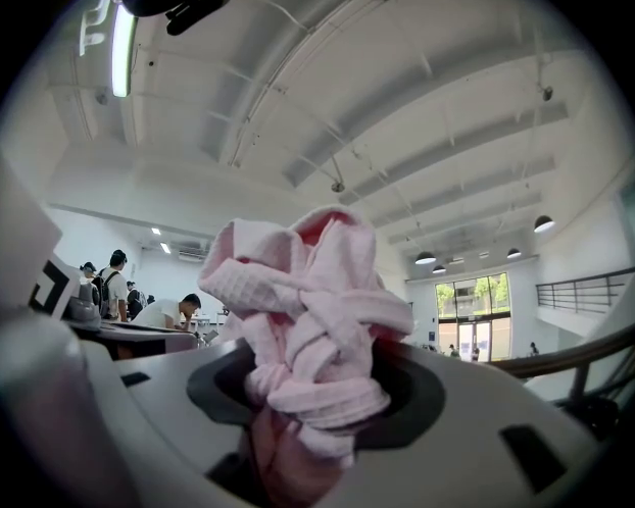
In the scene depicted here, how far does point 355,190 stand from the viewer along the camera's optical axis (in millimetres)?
3476

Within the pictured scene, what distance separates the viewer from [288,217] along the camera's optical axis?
277.4cm

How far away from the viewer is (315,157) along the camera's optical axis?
7.893ft

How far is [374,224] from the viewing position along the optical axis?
478.0 cm

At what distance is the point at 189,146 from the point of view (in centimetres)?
165.3

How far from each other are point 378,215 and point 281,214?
10.205 ft

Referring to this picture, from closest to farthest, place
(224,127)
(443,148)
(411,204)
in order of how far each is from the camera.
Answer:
(224,127), (443,148), (411,204)

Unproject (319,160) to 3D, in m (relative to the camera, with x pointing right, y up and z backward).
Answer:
(0.027, 1.580, -2.388)

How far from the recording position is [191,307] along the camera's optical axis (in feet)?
4.881

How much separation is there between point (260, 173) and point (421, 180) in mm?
3400

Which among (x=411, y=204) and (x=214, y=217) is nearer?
(x=214, y=217)

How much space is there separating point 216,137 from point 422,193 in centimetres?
448.3

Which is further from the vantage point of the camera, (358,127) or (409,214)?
(409,214)

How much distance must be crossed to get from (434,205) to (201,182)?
508.3 centimetres

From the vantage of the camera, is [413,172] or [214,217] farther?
[413,172]

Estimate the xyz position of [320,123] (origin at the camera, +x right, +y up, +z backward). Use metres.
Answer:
(0.038, 1.789, -1.765)

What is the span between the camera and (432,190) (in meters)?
3.249

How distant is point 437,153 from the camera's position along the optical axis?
85.92 inches

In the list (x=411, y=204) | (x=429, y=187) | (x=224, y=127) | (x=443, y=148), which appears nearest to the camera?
(x=224, y=127)

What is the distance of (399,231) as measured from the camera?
499.9 centimetres

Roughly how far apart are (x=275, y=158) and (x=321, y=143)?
82.1 cm

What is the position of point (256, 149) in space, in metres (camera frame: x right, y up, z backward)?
(-0.961, 1.674, -2.104)

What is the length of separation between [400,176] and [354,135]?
148.6 cm
